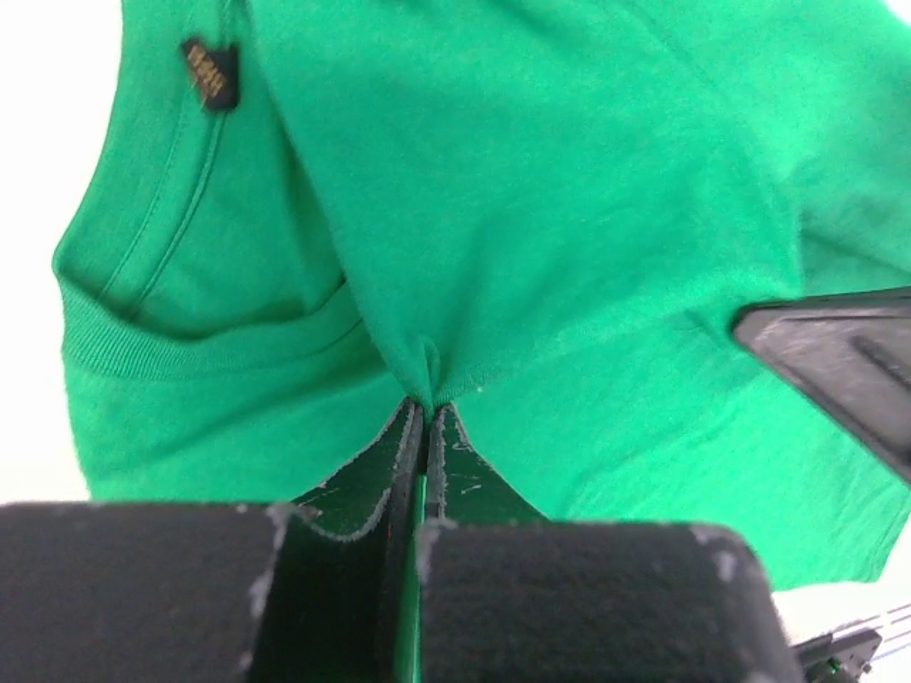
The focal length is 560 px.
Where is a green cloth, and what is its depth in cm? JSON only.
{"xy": [510, 209], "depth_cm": 18.9}
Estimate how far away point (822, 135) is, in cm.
24.8
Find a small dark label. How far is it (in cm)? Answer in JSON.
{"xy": [214, 67], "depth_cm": 14.2}
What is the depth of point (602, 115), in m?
0.192
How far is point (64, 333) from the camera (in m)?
0.150
